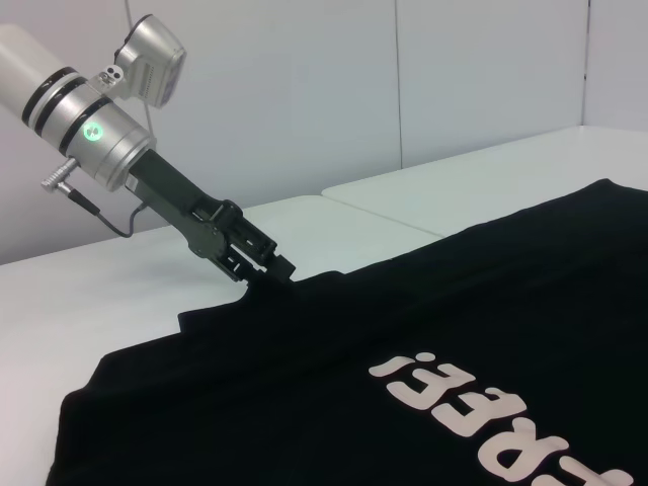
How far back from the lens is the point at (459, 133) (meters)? Estimated at 1.062 m.
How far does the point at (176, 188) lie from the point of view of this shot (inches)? Roughly 20.8 in from the viewpoint.
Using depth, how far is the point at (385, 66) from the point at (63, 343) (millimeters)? I'd say 652 mm.
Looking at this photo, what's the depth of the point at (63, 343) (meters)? It's 0.520 m away.
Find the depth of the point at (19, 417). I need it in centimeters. That's 42.2 cm.
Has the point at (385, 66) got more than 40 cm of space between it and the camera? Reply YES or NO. YES
